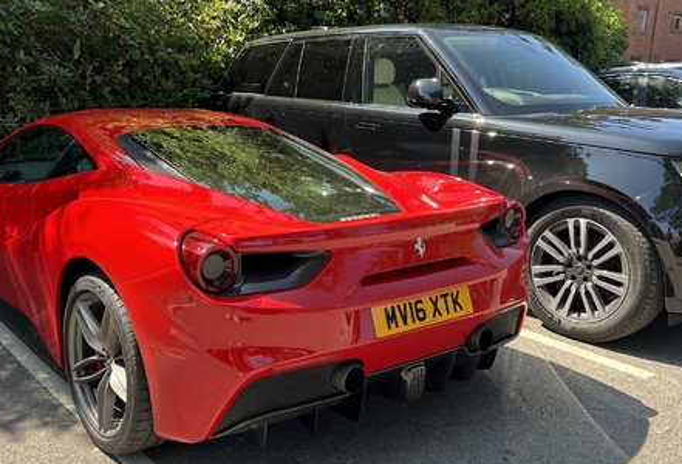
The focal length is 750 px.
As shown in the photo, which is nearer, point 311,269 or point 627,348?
point 311,269

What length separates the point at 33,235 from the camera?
327cm

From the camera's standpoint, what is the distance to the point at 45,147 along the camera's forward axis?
369cm

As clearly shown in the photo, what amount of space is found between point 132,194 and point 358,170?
1.17 meters

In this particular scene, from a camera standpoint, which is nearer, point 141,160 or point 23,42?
point 141,160

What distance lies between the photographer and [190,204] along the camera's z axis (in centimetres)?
270

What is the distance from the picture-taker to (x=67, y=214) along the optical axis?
9.97 feet

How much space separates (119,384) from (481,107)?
9.66ft

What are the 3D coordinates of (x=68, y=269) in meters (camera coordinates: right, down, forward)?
(-1.13, 0.16, 3.02)

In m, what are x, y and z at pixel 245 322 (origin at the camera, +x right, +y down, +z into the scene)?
(-0.31, 0.29, 2.38)

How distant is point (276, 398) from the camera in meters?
2.48

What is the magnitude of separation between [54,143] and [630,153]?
297 centimetres

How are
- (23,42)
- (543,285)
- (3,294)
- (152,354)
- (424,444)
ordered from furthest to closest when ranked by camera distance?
(23,42)
(543,285)
(3,294)
(424,444)
(152,354)

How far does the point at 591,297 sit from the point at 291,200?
2.14m

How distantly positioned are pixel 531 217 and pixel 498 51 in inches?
56.3

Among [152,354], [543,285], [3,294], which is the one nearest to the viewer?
[152,354]

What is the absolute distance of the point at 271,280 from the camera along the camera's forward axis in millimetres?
2479

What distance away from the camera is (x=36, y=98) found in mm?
7043

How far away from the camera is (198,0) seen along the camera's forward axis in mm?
9124

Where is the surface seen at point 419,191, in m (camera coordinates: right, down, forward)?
(0.34, -0.18, 3.33)

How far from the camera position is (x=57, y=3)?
22.8ft

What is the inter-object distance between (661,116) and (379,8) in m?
6.70
